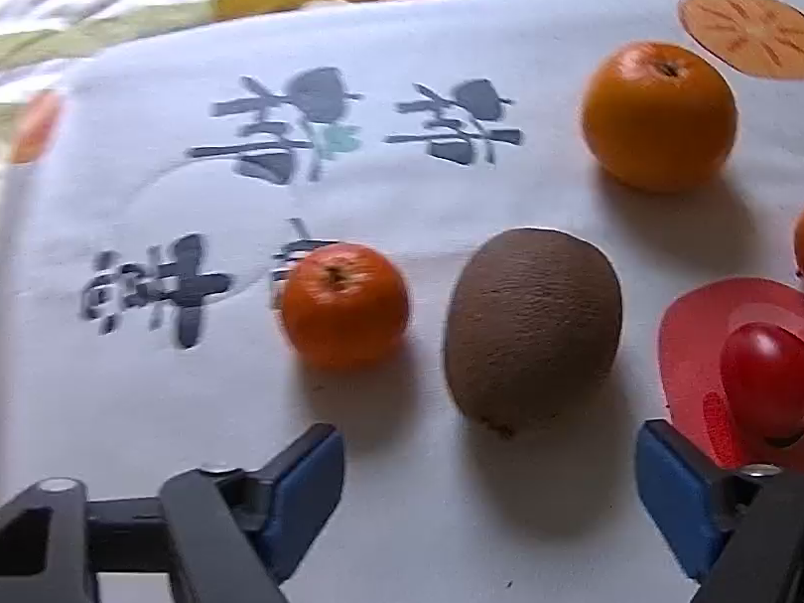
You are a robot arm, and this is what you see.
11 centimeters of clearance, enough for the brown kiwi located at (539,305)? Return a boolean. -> True
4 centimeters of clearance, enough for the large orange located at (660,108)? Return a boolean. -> False
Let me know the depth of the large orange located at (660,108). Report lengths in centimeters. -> Around 24.8 centimeters.
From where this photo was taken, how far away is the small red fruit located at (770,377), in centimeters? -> Around 20.1 centimeters.
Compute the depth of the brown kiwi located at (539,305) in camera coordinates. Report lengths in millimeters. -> Around 198 millimeters.
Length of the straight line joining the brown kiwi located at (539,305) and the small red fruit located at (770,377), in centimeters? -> Around 7.1 centimeters.
